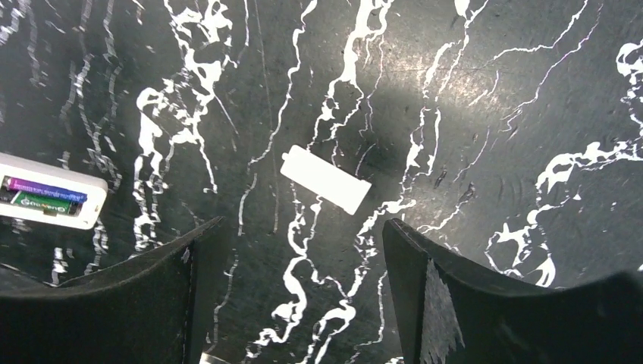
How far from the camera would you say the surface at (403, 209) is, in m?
~0.235 meters

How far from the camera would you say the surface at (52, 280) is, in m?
~0.311 meters

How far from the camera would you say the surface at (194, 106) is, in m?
~0.240 meters

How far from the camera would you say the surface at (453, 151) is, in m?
~0.219 meters

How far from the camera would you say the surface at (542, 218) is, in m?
~0.221 meters

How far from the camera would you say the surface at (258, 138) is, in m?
~0.239 meters

